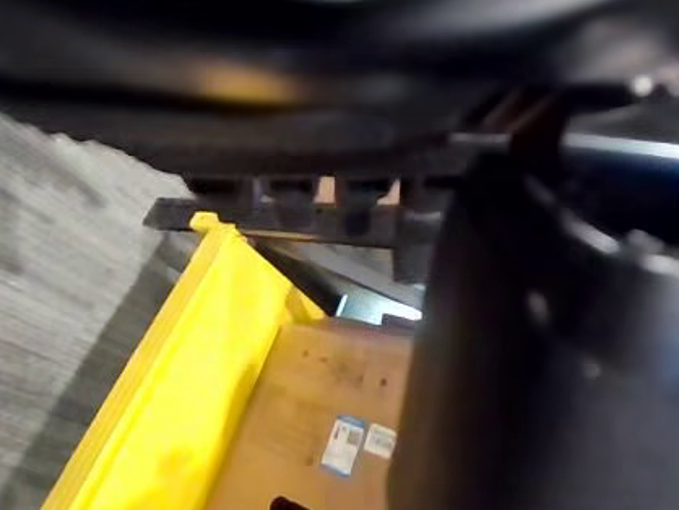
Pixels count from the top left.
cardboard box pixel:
(293, 478)
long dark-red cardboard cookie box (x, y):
not in the image
